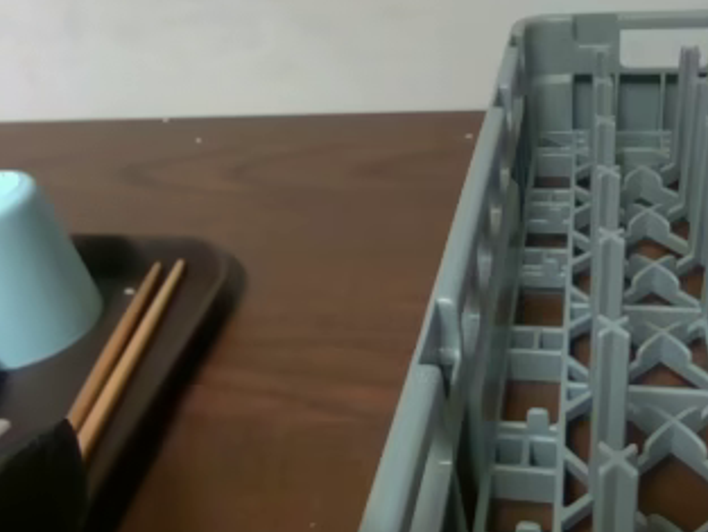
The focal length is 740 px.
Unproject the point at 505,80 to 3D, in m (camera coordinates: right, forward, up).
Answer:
(0.081, 0.380, 0.099)

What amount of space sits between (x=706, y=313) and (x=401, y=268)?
17.0cm

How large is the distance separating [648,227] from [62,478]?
1.202 feet

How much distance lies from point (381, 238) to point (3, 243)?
202 mm

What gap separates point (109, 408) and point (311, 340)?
0.098 meters

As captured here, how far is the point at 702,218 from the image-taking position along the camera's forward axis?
38.5 cm

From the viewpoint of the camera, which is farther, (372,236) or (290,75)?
(290,75)

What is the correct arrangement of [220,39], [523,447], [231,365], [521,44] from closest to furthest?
[523,447] < [231,365] < [521,44] < [220,39]

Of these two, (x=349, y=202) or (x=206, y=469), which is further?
(x=349, y=202)

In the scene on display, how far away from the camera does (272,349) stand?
0.387 m

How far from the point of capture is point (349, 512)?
298 mm

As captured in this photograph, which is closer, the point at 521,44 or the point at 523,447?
the point at 523,447

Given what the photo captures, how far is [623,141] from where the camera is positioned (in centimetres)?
48.9

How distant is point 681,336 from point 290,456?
0.601ft

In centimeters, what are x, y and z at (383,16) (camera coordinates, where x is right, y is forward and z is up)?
(2.4, 57.5, 19.9)

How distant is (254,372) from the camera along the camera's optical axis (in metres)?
0.376

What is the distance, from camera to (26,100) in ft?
2.308

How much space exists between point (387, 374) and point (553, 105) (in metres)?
0.247

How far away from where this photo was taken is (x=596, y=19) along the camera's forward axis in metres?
0.462

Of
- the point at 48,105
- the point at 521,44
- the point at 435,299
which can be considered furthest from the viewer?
the point at 48,105

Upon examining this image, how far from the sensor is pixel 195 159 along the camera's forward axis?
0.595m

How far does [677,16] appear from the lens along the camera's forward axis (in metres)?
0.449

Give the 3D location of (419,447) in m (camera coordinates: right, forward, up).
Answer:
(0.016, 0.179, -0.043)
